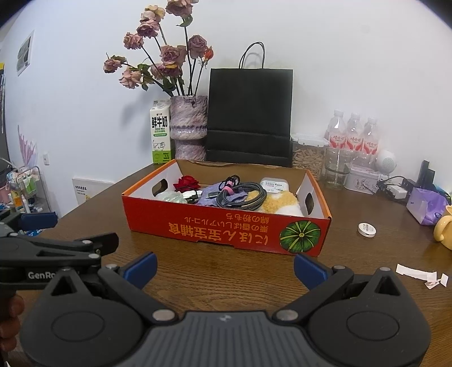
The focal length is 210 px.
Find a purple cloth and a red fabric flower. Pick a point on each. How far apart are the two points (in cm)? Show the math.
Purple cloth: pixel (231, 198), depth ≈ 37.6 cm
Red fabric flower: pixel (186, 184), depth ≈ 46.7 cm
Offset in the image plane ≈ 10.5 cm
Depth offset = 46.7 - 37.6 = 9.1 cm
Straight-line distance = sqrt(offset in the image plane^2 + depth offset^2) = sqrt(10.5^2 + 9.1^2) = 13.9 cm
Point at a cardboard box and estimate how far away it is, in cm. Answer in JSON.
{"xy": [254, 231], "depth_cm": 29.2}
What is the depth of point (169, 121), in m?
0.669
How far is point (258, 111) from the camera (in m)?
0.557
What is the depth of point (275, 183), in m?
0.440
